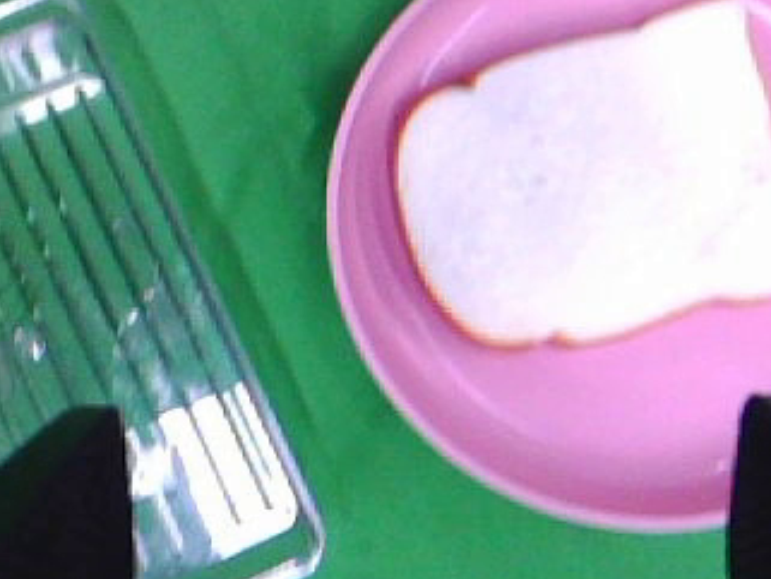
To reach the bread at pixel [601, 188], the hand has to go right.
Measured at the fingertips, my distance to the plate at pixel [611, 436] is 29.1 cm.
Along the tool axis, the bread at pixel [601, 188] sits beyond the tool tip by 26.3 cm.
